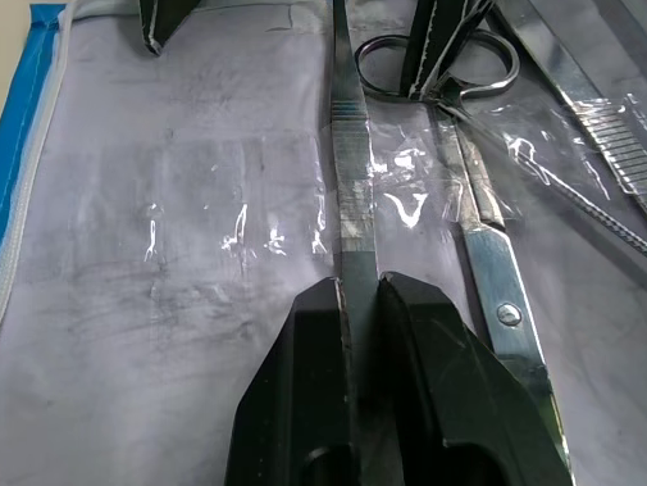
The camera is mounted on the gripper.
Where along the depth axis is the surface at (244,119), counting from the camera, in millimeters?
127 mm.
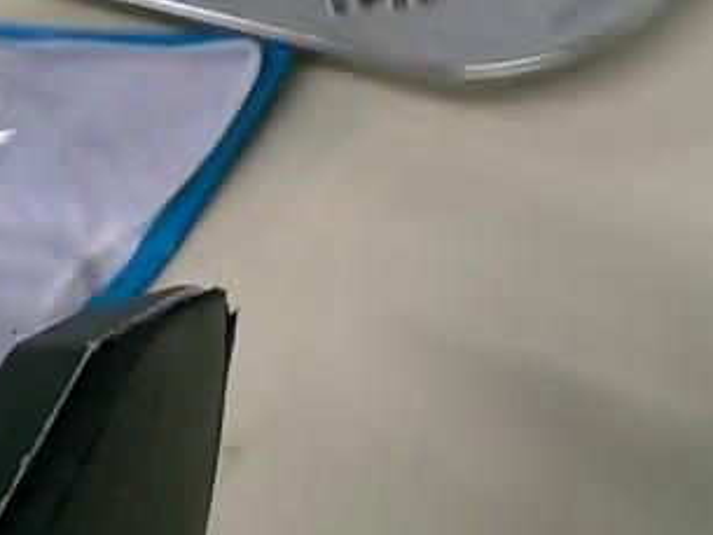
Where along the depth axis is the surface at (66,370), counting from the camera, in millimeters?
70 mm.
